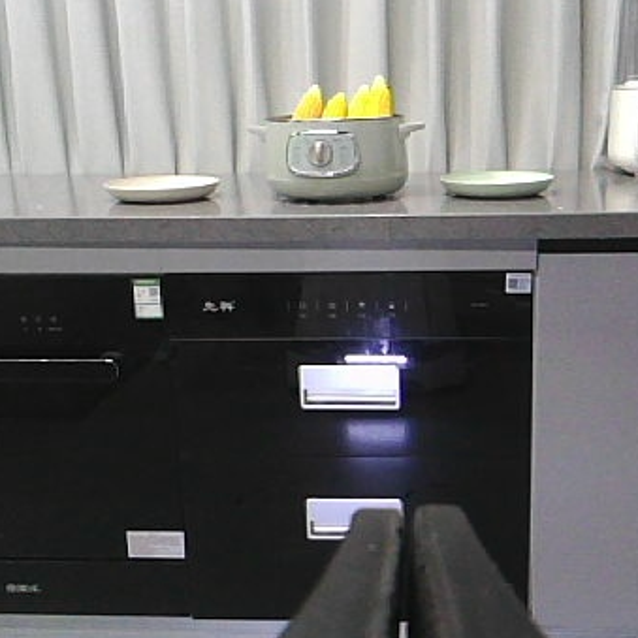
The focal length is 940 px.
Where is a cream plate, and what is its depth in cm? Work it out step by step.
Pixel: (136, 185)
Edge pixels: (106, 189), (213, 189)
Apparent span = 213 - 106 = 107 px
Real span: about 18.4 cm
Depth = focal length * real span / apparent span = 940 * 18.4 / 107 = 161.6 cm
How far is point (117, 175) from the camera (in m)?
2.02
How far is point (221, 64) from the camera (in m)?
1.99
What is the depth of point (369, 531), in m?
0.11
